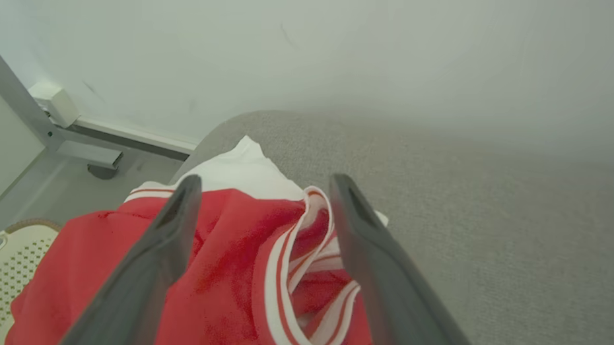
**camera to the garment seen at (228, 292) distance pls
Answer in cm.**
15.2

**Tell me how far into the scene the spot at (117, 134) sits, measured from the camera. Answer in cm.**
68.8

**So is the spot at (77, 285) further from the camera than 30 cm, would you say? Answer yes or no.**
no

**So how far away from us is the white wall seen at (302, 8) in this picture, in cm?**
40.1

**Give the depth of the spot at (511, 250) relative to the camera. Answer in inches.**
10.1

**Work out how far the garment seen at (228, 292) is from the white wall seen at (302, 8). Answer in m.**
0.366

